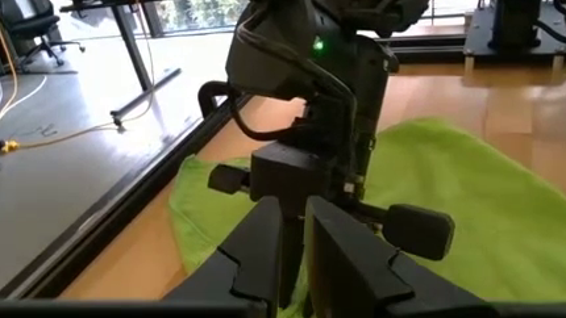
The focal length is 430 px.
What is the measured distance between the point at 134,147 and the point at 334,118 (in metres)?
2.362

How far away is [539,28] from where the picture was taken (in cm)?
63.1

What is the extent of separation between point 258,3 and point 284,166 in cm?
10.5

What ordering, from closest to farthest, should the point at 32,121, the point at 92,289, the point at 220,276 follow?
the point at 220,276, the point at 92,289, the point at 32,121

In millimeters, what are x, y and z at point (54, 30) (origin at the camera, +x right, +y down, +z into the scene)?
(-2366, -1330, 4202)

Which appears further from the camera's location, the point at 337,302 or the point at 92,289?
the point at 92,289

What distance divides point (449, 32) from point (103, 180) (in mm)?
1983

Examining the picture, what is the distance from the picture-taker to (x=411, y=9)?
0.291 meters

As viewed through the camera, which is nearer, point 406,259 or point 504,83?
point 406,259

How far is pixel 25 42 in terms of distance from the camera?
410.2 cm

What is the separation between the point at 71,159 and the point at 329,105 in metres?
2.560

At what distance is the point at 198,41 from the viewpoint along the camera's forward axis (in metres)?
3.829

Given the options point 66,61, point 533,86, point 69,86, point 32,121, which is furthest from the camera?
point 66,61

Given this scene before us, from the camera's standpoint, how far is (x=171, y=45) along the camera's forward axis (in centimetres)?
383.9

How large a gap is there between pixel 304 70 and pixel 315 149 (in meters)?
0.063

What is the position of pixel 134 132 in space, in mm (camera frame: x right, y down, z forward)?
(-937, -171, 2629)

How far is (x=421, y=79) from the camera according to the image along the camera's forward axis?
2.085 ft

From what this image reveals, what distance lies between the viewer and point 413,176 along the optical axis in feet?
1.450

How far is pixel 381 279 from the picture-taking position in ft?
0.216

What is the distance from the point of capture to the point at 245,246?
0.076m

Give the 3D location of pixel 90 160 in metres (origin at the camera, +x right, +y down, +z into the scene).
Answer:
(-1.133, 0.012, 2.423)

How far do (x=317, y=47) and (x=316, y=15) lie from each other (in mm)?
21

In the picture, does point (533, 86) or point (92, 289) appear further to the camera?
point (533, 86)
